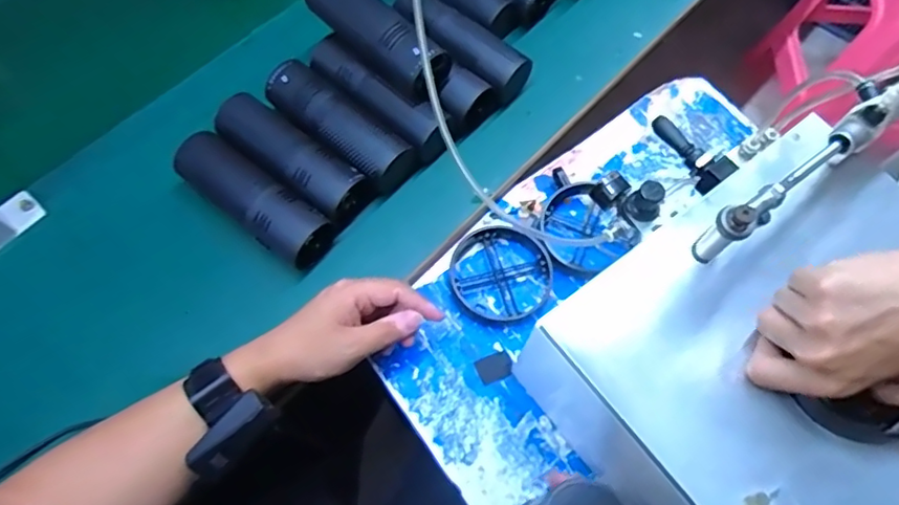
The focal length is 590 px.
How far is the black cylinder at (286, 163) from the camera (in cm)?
58.5
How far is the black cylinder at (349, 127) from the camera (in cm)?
60.7
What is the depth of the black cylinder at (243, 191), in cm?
55.7
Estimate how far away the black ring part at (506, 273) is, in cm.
58.4
